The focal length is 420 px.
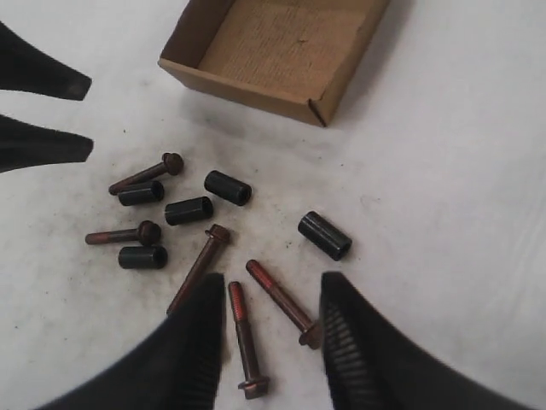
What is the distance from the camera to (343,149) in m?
0.30

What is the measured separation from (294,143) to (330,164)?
0.04 m

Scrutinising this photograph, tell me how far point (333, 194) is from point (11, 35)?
225 mm

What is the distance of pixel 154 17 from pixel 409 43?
0.26 m

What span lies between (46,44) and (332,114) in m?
0.38

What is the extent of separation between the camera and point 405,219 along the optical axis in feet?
0.89

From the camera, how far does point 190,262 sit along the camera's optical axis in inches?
12.57

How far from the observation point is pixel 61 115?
0.44m

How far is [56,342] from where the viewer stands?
1.118ft

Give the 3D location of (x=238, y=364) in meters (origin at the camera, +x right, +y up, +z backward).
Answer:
(-0.024, -0.119, -0.279)

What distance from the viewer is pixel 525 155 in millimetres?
257

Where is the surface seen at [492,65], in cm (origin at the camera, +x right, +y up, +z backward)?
(14.7, 8.1, -28.4)

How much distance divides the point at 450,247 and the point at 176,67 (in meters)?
0.25

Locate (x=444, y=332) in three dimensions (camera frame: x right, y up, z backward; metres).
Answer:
(0.098, -0.084, -0.240)

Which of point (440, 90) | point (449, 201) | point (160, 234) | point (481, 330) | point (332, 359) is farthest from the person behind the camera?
point (160, 234)

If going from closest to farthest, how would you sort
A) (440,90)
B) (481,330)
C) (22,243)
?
(481,330)
(440,90)
(22,243)

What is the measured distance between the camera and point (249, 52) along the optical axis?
1.208 feet

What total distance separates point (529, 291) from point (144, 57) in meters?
0.38

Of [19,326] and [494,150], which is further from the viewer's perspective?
[19,326]

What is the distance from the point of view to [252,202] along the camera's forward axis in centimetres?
31.7

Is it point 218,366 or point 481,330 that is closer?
point 218,366

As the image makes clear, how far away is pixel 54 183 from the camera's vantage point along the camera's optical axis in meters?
0.41

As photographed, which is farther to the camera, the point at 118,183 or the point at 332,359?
the point at 118,183
